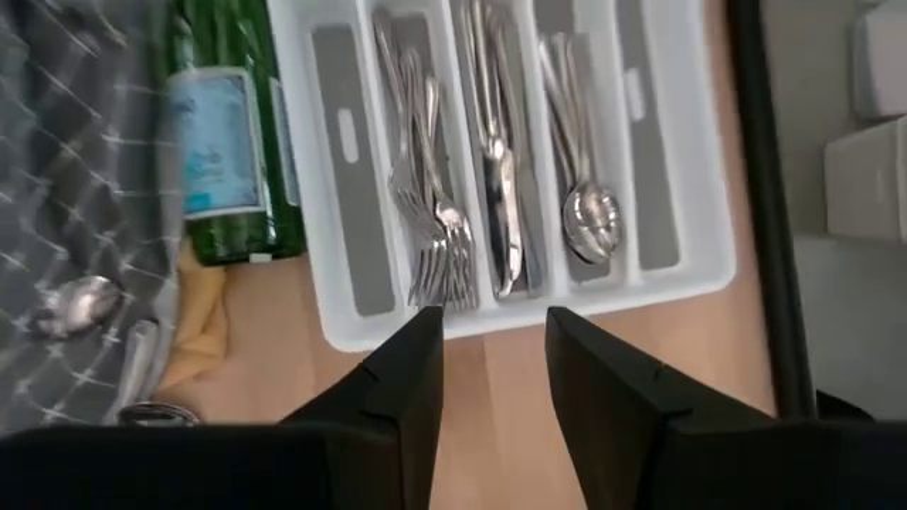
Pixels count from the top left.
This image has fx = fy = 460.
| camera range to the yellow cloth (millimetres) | 357 |
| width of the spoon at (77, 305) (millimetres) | 37 |
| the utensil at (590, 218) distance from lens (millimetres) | 347 |
